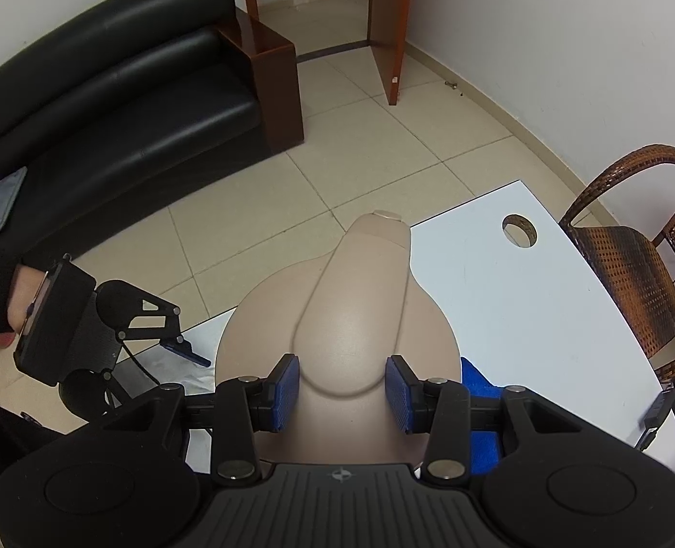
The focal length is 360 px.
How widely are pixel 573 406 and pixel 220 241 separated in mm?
1344

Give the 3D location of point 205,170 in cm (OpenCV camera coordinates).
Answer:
(-58.5, -46.3, 148.2)

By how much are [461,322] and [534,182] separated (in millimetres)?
1522

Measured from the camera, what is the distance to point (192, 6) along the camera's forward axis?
1209 mm

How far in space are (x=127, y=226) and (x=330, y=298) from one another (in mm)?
1611

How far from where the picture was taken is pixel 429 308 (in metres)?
0.20

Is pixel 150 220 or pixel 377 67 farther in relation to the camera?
pixel 377 67

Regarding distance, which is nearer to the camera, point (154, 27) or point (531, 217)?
point (531, 217)

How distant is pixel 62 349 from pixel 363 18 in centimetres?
322.5

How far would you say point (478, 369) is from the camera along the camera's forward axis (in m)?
0.41

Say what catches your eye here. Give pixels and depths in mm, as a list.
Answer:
- kettle lid [344,317]: 181 mm
- wicker chair [643,264]: 872 mm
- black sofa [103,96]: 1257 mm

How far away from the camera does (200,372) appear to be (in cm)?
40.6

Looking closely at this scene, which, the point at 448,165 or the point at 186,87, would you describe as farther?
the point at 448,165

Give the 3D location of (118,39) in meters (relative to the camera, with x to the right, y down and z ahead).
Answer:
(-0.982, -1.057, 1.130)

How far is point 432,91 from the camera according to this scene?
1.94 m

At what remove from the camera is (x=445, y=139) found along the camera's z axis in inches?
67.94

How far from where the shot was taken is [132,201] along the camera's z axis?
53.65 inches

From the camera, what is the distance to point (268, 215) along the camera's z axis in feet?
4.87
